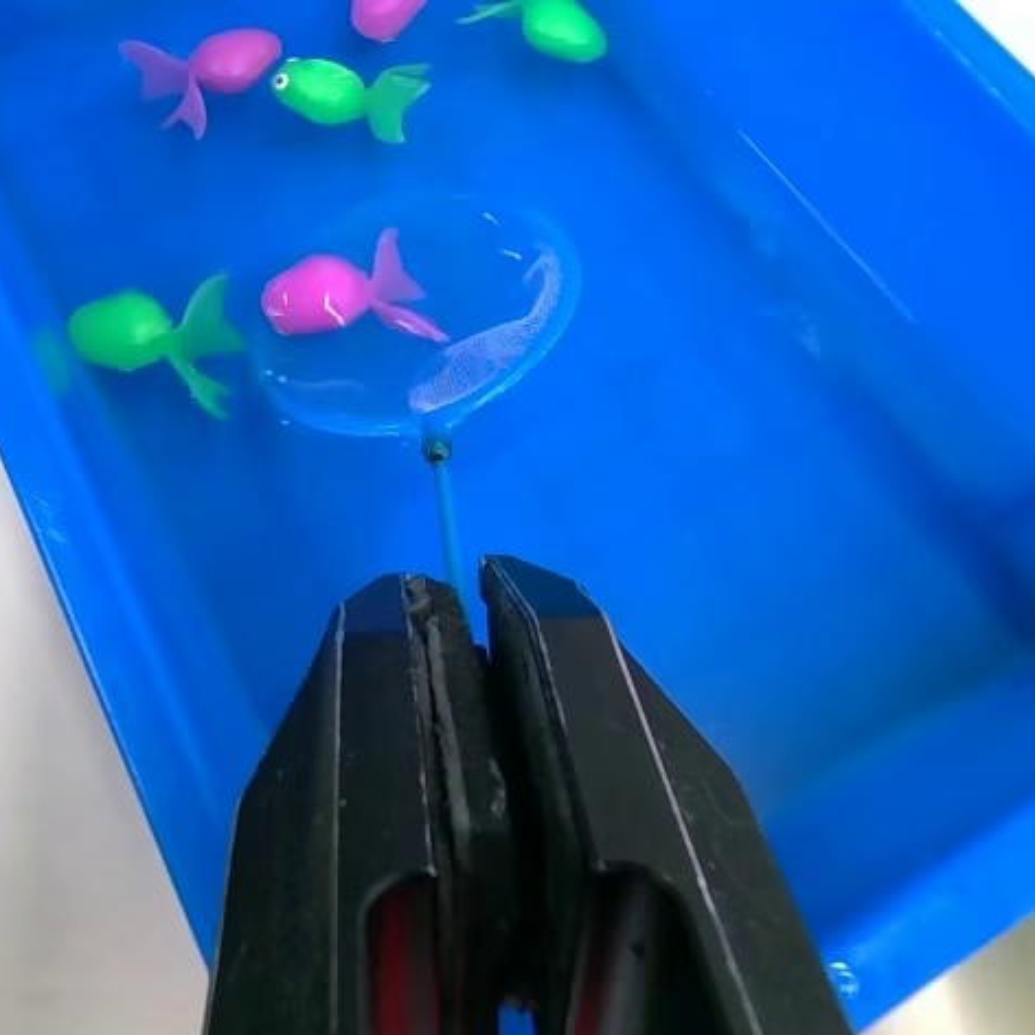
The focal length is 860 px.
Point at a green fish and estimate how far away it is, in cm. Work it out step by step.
Pixel: (319, 88)
Opposite edges: (278, 97), (410, 103)
Size in pixels = √((410 - 278)² + (103 - 97)²) = 132 px
Physical size ≈ 3.2 cm
Depth = focal length · physical size / size in pixels = 860 · 3.2 / 132 = 20.8 cm
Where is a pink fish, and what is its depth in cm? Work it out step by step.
Pixel: (323, 294)
Opposite edges: (278, 332), (415, 285)
Size in pixels = √((415 - 278)² + (332 - 285)²) = 145 px
Physical size ≈ 3.2 cm
Depth = focal length · physical size / size in pixels = 860 · 3.2 / 145 = 19.0 cm
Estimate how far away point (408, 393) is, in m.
0.179
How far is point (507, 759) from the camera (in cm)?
6.7
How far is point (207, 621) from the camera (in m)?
0.171
